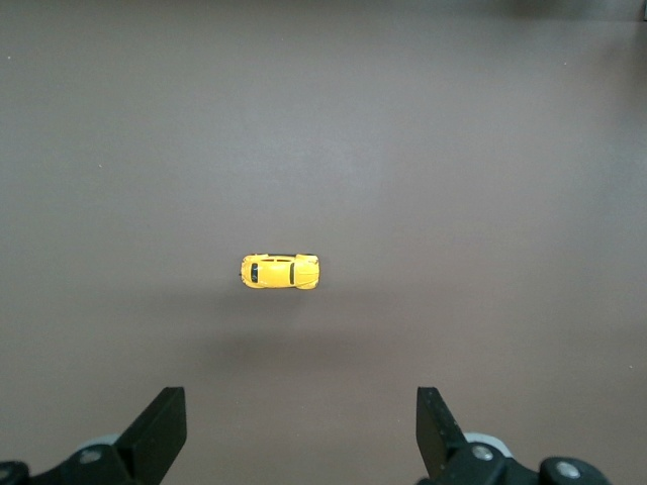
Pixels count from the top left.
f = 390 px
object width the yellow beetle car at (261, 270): 1.7 in
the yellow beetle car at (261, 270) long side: 4.2 in
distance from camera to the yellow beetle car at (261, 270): 20.6 in
